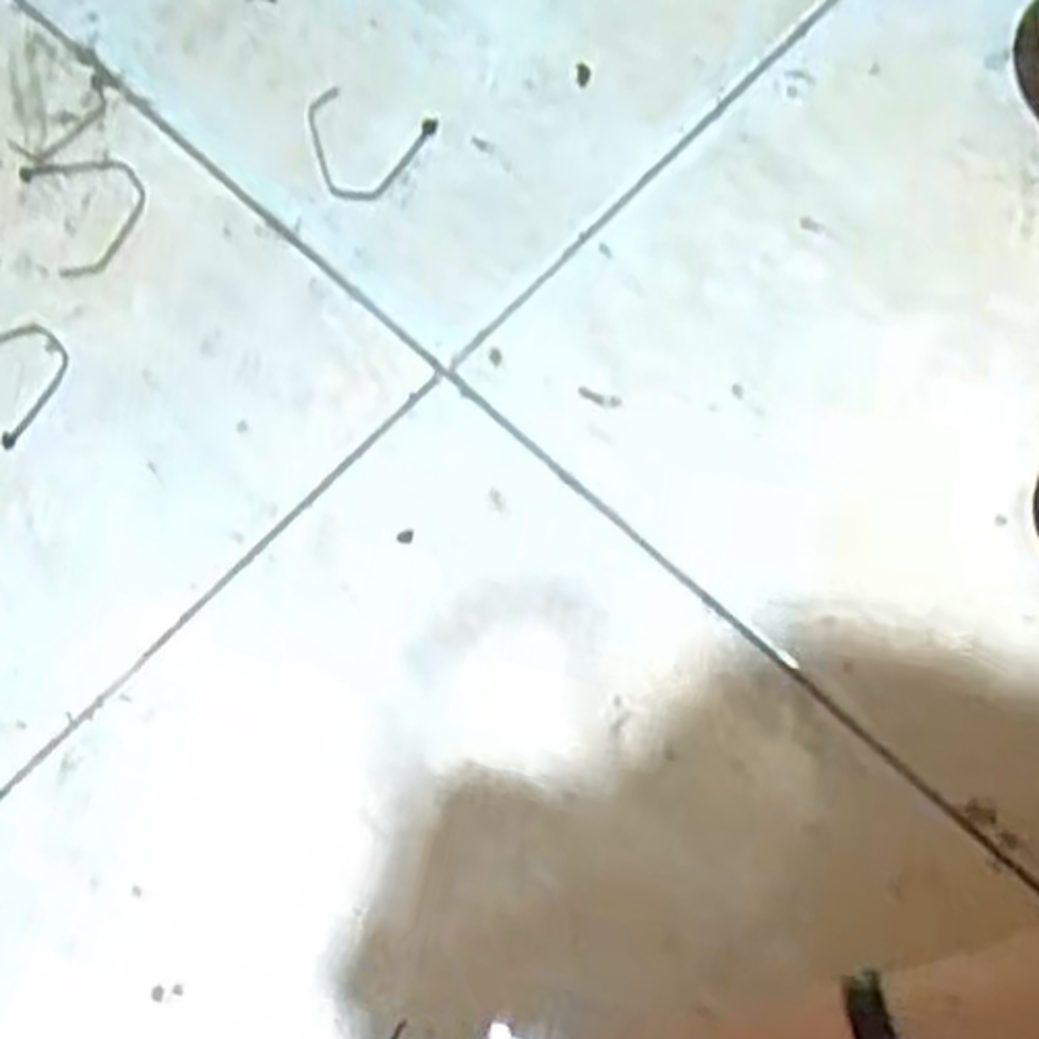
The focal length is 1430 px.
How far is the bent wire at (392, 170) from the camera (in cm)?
59.3
